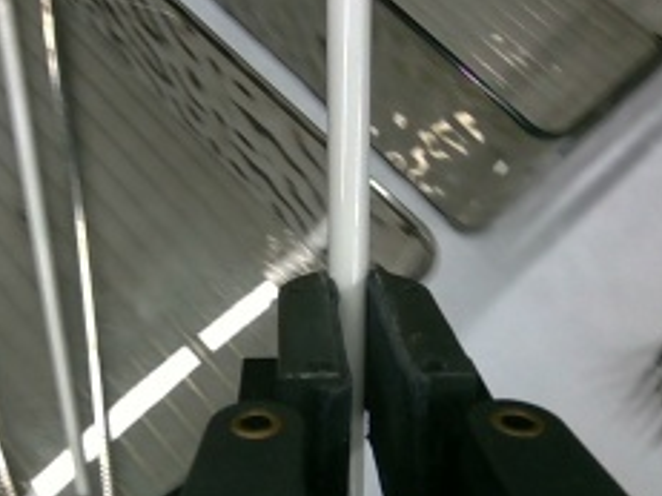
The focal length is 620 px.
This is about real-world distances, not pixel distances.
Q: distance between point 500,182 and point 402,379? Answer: 156 millimetres
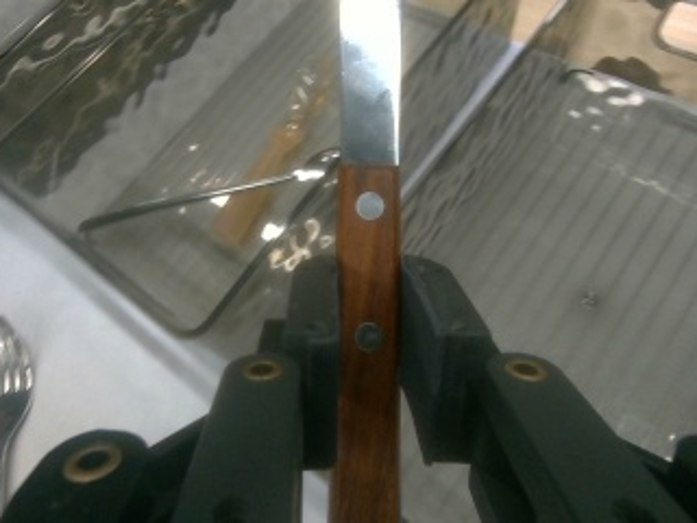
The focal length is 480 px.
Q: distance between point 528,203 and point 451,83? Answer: 74 millimetres
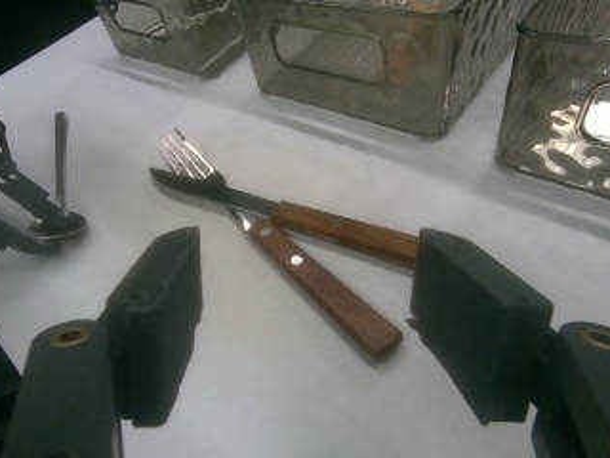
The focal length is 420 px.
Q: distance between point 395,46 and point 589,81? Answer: 89 millimetres
